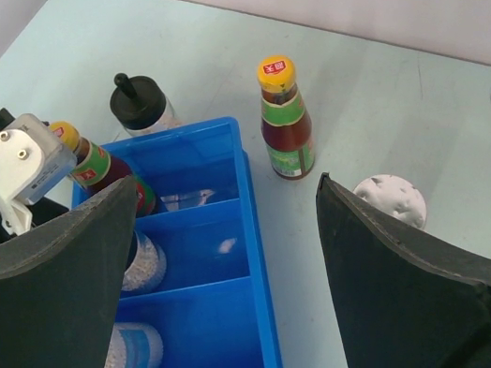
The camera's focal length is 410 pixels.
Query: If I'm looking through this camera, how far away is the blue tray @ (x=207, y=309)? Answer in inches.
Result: The camera is separated from the blue tray @ (x=207, y=309) by 17.3 inches.
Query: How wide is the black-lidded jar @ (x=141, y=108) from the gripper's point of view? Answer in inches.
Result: To fit around the black-lidded jar @ (x=141, y=108), the fingers should spread 2.3 inches.
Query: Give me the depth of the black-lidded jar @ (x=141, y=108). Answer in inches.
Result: The camera sees the black-lidded jar @ (x=141, y=108) at a depth of 18.1 inches.
